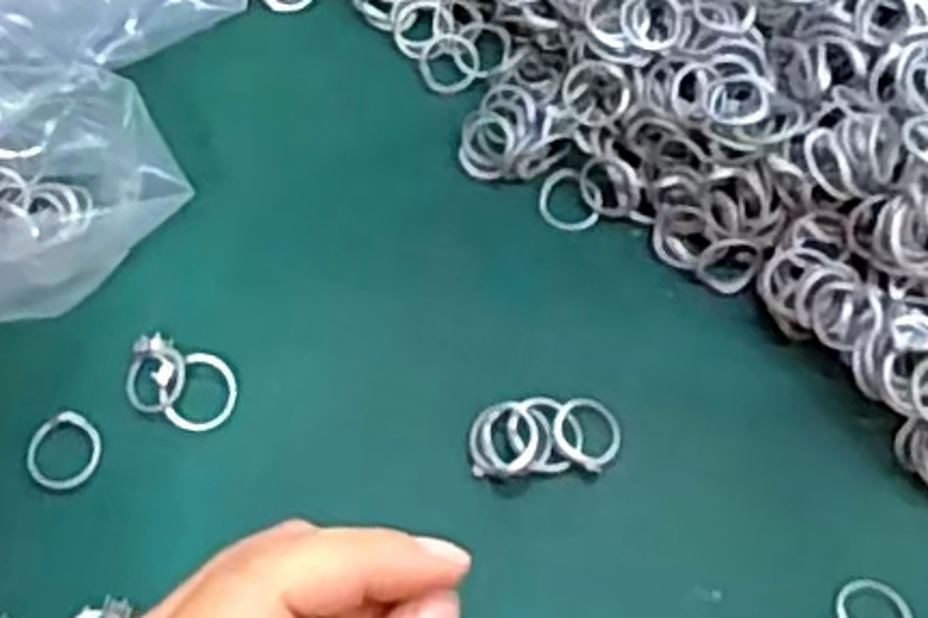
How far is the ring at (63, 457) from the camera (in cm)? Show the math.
Endpoints: (64, 410), (64, 495)
Actual size ≈ 2.5 cm
Apparent size = 495 - 410 = 85 px
Focal length ≈ 1240 px
Distance = focal length × actual size / apparent size = 1240 × 2.5 / 85 = 36.5 cm
